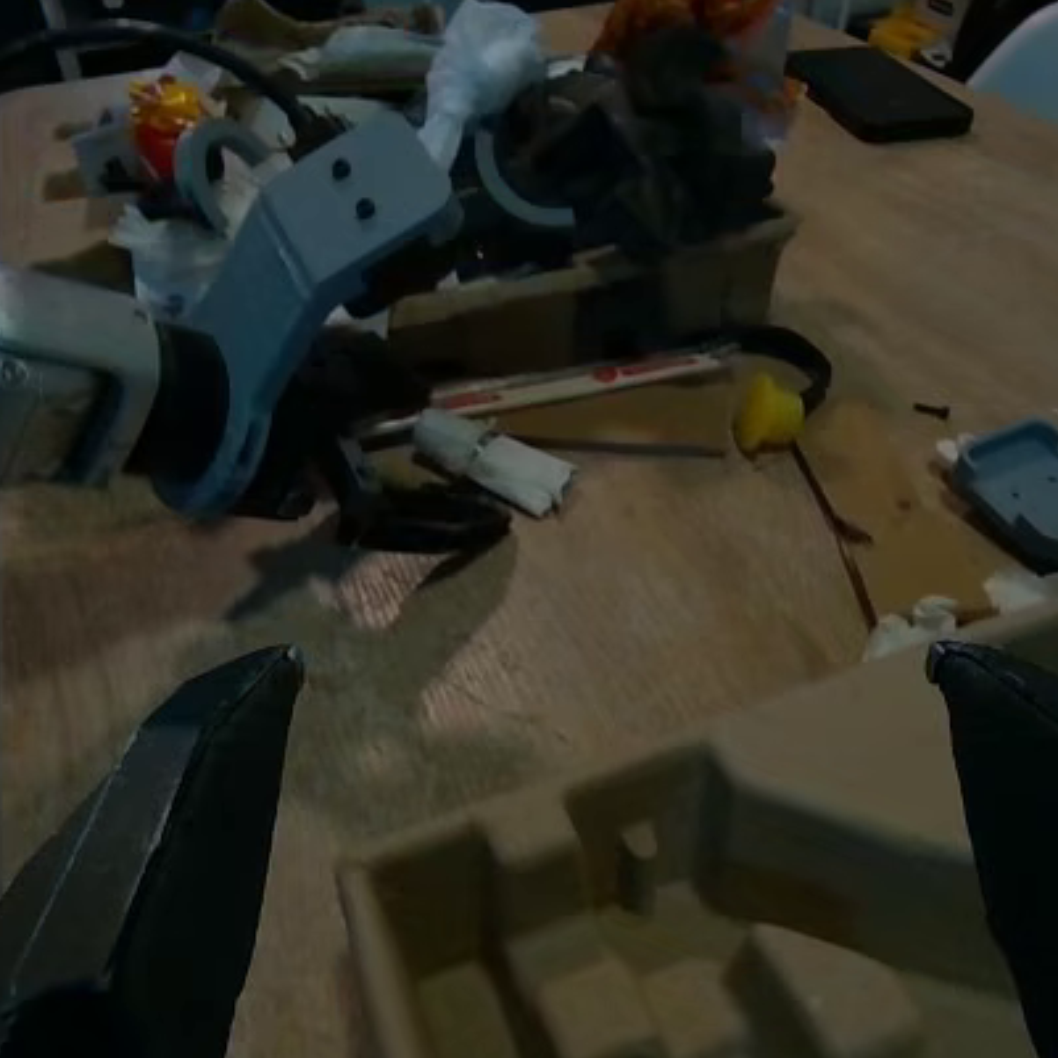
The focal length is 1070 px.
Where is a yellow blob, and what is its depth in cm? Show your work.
Pixel: (761, 404)
Edge pixels: (759, 452), (784, 385)
Apparent span = √((784 - 759)² + (452 - 385)²) = 72 px
True span ≈ 2.8 cm
Depth = focal length · true span / apparent span = 1070 · 2.8 / 72 = 41.6 cm
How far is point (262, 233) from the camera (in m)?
0.293
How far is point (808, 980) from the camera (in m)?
0.198
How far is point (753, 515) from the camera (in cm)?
39.4
